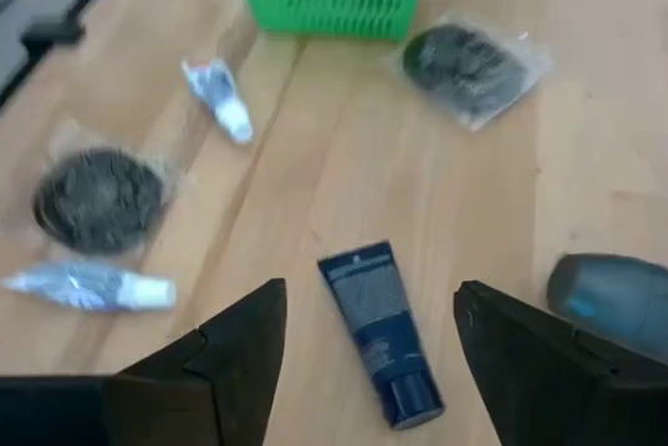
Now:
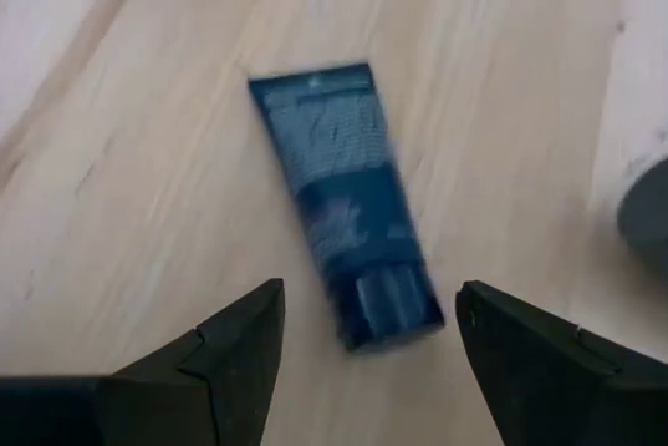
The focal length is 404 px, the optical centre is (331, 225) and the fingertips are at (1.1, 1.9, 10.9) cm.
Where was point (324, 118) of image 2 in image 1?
[365, 284]
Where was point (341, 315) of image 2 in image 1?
[384, 405]
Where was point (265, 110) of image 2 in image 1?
[330, 281]
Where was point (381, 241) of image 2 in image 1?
[403, 360]
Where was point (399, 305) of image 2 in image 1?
[417, 398]
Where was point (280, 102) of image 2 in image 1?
[338, 275]
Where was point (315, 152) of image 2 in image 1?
[362, 307]
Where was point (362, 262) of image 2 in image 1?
[393, 375]
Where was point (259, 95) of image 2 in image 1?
[325, 271]
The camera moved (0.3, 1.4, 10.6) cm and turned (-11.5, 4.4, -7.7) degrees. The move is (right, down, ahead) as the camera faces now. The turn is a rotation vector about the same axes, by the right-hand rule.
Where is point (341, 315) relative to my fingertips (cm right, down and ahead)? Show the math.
Same point in image 1: (384, 405)
Lens distortion: small
With the camera's turn undone = (384, 405) rotated by (11.5, -4.4, 7.7) degrees = (333, 317)
Parallax in x = 333 - 341 = -8 px, too small to triangulate
Depth by eye ≈ 10.3 cm
Right of the camera = (x - centre x) * depth / focal length = (341 - 331) * 10.3 / 404 = 0.3 cm
Down from the camera = (y - centre y) * depth / focal length = (315 - 225) * 10.3 / 404 = 2.3 cm
Offset = (right, down, depth) - fingertips = (0.3, 2.3, 10.3) - (1.1, 1.9, 10.9) = (-0.8, 0.4, -0.6) cm
Would the fingertips close on that exact spot? yes
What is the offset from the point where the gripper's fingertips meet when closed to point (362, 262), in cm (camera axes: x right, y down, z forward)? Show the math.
Same point in image 1: (393, 375)
Lens distortion: too large to triangulate
Depth by eye ≈ 10.4 cm
Right of the camera = (x - centre x) * depth / focal length = (362 - 331) * 10.4 / 404 = 0.8 cm
Down from the camera = (y - centre y) * depth / focal length = (262 - 225) * 10.4 / 404 = 1.0 cm
Offset = (right, down, depth) - fingertips = (0.8, 1.0, 10.4) - (1.1, 1.9, 10.9) = (-0.3, -0.9, -0.5) cm
Would the fingertips close on that exact spot? maybe
